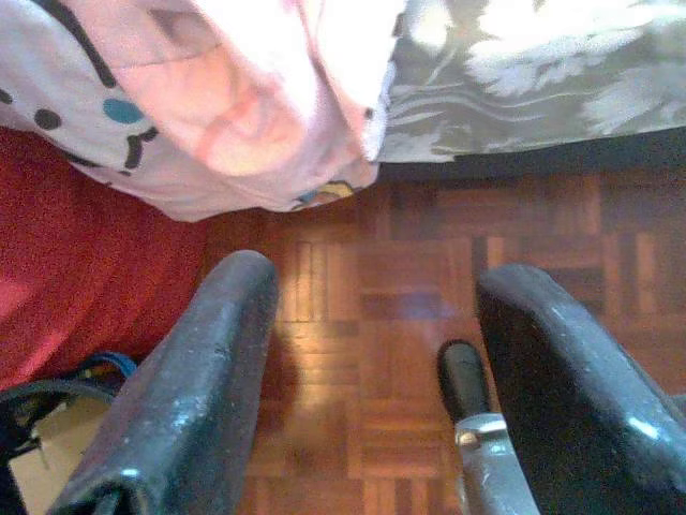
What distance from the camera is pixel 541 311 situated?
75 millimetres

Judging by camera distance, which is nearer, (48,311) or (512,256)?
(48,311)

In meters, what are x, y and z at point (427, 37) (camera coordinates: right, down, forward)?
(0.048, -0.131, 0.251)

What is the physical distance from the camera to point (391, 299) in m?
0.686

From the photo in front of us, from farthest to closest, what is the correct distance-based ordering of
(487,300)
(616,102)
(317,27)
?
(616,102)
(317,27)
(487,300)

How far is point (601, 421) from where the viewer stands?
0.057 meters

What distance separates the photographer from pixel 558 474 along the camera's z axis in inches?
2.62

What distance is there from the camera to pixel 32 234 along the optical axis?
1.085 ft

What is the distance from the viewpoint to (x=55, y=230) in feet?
1.146

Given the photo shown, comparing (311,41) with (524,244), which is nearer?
(311,41)

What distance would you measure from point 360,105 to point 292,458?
0.624 metres

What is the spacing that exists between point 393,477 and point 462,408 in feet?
0.637

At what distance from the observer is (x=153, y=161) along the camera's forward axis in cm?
31.6

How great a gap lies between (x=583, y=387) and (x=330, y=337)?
64.4 cm

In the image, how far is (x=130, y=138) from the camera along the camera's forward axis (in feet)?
0.948

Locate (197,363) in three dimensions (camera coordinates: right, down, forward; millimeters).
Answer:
(-21, 15, 61)

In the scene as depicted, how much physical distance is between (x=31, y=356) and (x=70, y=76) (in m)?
0.244

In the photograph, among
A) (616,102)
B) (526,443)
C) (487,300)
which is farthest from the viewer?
(616,102)

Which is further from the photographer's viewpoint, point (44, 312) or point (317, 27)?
point (44, 312)

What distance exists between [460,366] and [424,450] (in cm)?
16.1

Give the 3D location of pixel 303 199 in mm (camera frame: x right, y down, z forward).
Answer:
(-34, -47, 340)

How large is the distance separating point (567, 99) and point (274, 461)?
65.5 centimetres

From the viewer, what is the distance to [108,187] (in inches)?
16.09
